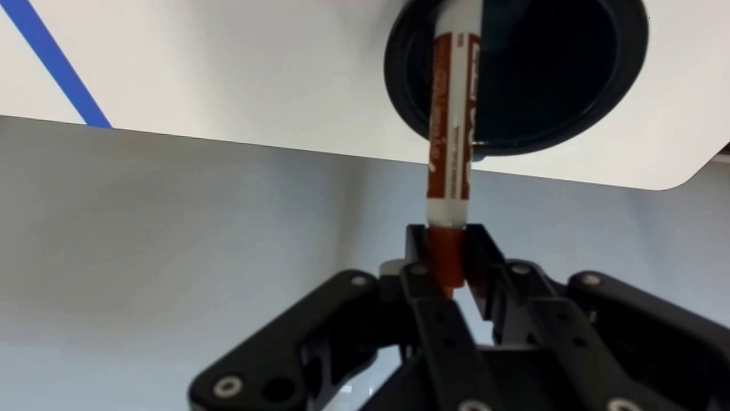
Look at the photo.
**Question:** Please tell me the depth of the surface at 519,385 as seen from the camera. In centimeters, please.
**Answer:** 8.5 cm

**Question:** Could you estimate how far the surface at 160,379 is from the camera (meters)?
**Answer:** 0.812 m

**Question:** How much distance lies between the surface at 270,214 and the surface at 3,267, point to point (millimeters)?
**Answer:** 573 mm

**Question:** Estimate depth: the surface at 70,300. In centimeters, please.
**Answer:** 87.4 cm

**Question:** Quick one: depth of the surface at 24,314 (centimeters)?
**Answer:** 86.0 cm

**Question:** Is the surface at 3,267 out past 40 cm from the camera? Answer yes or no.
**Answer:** yes

